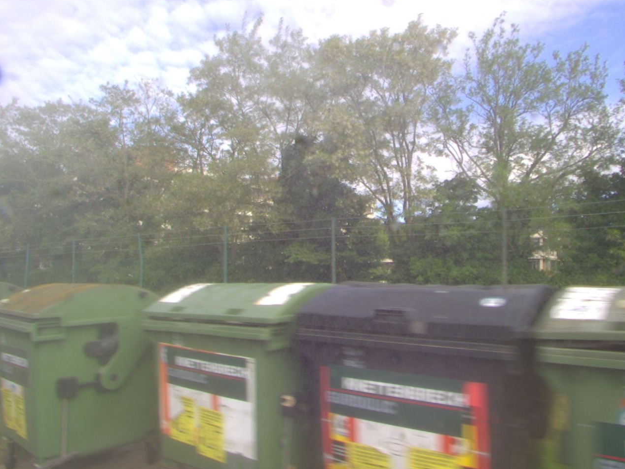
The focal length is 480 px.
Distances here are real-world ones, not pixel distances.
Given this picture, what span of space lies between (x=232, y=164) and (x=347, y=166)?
501 centimetres

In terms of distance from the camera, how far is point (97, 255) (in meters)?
35.3

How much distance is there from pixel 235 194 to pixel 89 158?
14763mm

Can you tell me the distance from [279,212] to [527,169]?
41.1 ft

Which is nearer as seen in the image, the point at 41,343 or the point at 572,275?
the point at 41,343

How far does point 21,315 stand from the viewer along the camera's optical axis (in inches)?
139

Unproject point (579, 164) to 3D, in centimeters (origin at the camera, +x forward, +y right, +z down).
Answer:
(1759, 1003, -254)

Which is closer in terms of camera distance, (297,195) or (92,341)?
(92,341)

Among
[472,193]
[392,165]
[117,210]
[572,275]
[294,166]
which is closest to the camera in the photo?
[572,275]

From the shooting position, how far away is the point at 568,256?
17823 millimetres

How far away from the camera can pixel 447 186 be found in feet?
75.0

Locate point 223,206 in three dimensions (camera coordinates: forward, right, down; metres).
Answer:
(22.72, -4.02, -1.23)

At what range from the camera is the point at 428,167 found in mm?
21726

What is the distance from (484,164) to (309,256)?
8.50m

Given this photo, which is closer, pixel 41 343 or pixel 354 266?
pixel 41 343

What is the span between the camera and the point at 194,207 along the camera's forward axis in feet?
83.5

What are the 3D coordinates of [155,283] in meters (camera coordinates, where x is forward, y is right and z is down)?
(30.40, -9.51, 2.88)

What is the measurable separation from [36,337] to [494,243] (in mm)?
17581

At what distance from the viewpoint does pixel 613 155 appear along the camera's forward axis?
18768mm

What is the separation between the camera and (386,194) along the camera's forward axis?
67.4 feet

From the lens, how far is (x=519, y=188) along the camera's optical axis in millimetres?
17832

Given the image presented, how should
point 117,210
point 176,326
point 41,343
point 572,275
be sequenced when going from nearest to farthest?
point 176,326 → point 41,343 → point 572,275 → point 117,210

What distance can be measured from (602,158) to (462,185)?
600cm
